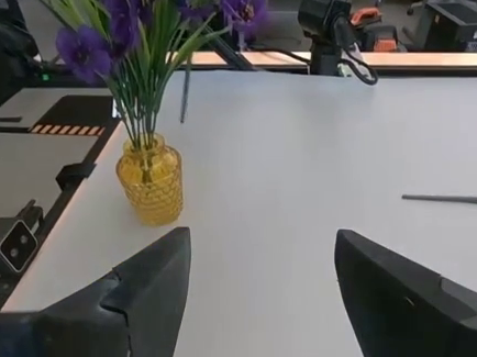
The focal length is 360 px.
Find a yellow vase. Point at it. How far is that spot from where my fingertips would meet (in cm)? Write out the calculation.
Where the fingertips would meet: at (267, 240), depth ≈ 10.9 cm
Yellow vase: at (148, 167), depth ≈ 39.0 cm
Ahead = object depth - fingertip depth = 39.0 - 10.9 = 28.1 cm
Right of the fingertips ≈ -10.2 cm
Down from the fingertips ≈ -3.2 cm
Total distance = sqrt(ahead^2 + right^2 + down^2) = sqrt(28.1^2 + (-10.2)^2 + (-3.2)^2) = 30.1 cm
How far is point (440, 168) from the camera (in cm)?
48.3
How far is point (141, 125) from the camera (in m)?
0.35
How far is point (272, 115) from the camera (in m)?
0.60
